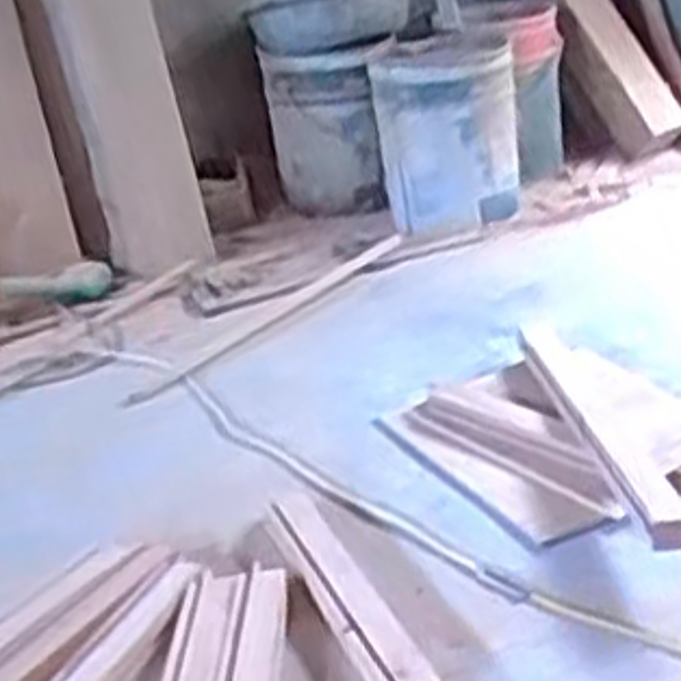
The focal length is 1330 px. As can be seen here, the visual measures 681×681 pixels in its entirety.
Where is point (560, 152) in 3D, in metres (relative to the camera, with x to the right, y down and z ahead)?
(0.459, -0.390, 2.791)

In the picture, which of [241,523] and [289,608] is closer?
[289,608]

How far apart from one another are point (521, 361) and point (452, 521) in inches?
17.14

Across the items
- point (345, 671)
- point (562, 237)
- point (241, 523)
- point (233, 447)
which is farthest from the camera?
point (562, 237)

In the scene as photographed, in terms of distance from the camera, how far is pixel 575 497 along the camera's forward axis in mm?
1677

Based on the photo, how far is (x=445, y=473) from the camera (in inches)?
71.11

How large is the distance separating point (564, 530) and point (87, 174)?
4.836 feet

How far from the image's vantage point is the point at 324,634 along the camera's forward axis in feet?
4.929

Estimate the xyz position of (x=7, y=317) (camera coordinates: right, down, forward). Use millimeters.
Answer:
(-585, -36, 2459)

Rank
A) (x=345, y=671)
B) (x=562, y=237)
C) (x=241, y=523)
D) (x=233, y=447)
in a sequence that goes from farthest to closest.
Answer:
(x=562, y=237)
(x=233, y=447)
(x=241, y=523)
(x=345, y=671)

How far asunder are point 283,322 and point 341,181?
354 millimetres

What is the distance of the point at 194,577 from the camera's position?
1.615m

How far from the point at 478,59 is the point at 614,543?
1231 millimetres

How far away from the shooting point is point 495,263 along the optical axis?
7.922 ft

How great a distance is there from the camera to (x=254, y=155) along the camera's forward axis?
2.692m

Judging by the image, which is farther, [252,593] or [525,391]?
[525,391]

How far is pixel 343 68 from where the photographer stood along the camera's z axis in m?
2.530

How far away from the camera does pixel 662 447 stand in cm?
173.4

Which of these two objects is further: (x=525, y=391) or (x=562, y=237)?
(x=562, y=237)

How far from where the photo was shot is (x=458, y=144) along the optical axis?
98.98 inches

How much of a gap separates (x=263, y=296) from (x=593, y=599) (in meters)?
1.135

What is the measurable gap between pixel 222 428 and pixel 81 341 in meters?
0.452

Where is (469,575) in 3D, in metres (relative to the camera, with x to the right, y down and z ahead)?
(0.152, 0.278, 1.559)
